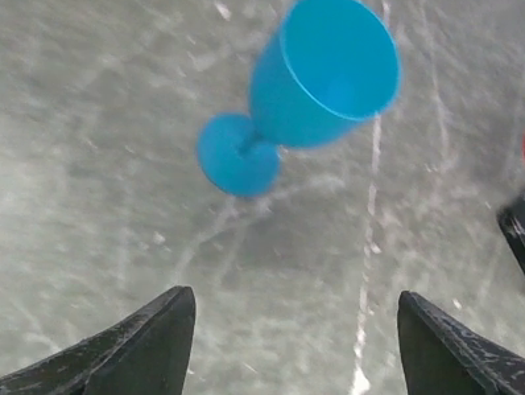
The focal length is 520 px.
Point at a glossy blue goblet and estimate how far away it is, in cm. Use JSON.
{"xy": [325, 75], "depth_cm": 36.2}
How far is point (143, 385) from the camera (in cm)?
10.4
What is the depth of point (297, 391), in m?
0.419
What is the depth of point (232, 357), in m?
0.398
